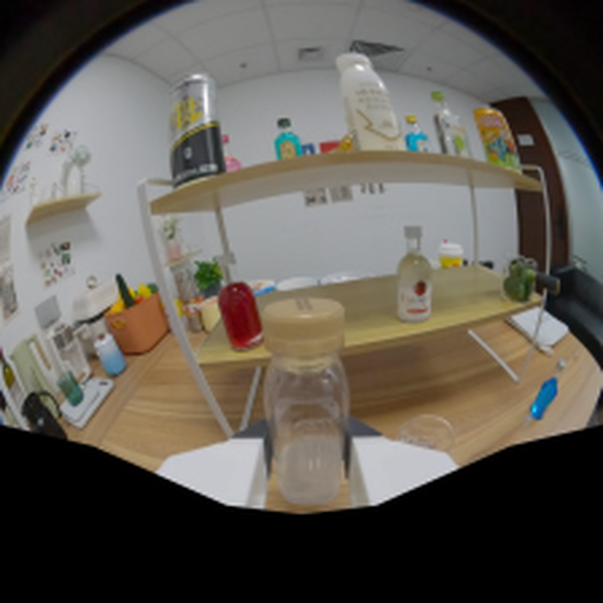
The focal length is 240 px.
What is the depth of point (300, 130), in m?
1.624
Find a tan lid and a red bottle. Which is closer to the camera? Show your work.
Tan lid: pixel (305, 327), depth ≈ 8.3 cm
Red bottle: pixel (238, 305), depth ≈ 22.1 cm
Depths: 8.3 < 22.1
Closer to the camera: tan lid
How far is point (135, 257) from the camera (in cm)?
101.9
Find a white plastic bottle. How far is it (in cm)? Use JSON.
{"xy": [372, 119], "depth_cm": 15.9}
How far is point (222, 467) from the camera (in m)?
0.066
